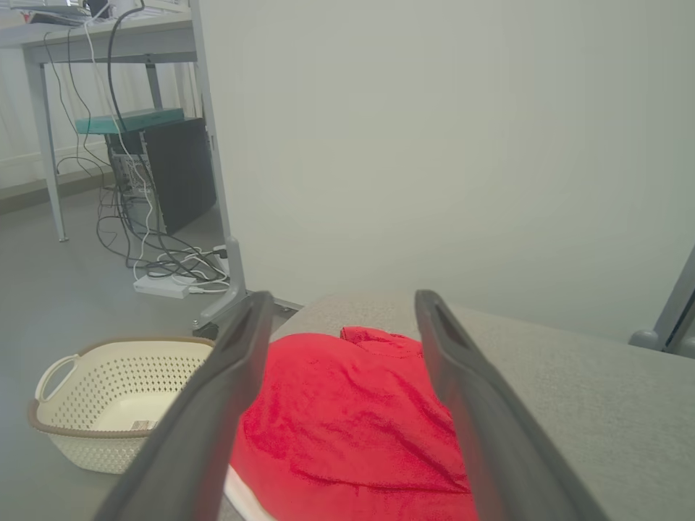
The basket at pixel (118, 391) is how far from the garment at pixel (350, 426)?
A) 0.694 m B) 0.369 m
A)

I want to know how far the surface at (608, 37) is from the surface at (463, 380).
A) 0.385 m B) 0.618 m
B)

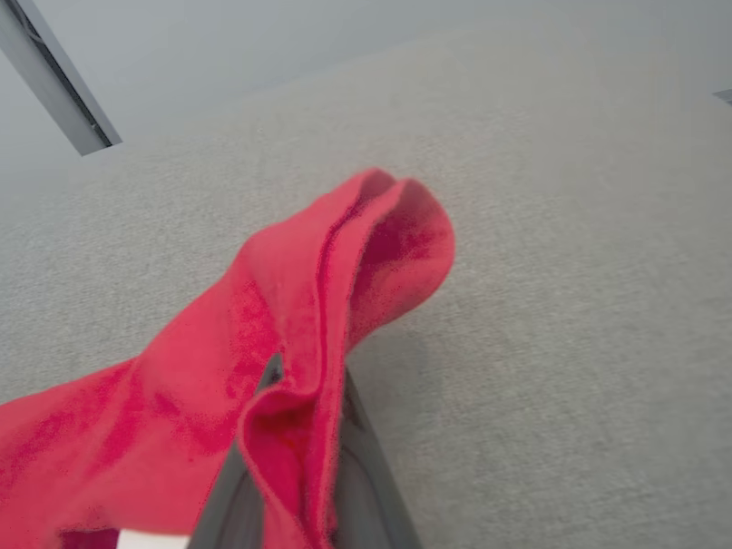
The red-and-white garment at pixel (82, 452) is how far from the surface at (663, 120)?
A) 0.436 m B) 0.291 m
B)

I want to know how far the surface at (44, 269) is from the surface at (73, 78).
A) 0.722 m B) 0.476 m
B)

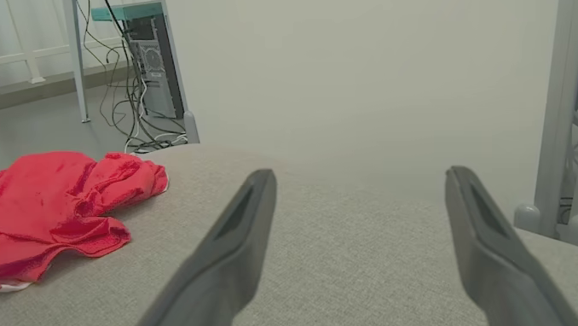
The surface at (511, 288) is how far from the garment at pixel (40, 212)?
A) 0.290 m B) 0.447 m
B)

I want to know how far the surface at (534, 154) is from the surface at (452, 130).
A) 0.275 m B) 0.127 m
B)

